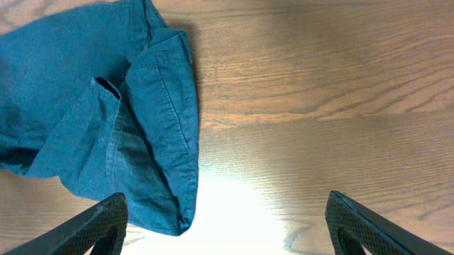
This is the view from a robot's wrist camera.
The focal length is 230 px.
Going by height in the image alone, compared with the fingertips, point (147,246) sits lower.
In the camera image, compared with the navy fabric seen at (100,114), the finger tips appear lower.
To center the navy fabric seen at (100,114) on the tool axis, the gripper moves 7.6 inches left and 2.3 inches down.
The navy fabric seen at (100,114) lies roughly 12.9 inches from the fingertips.
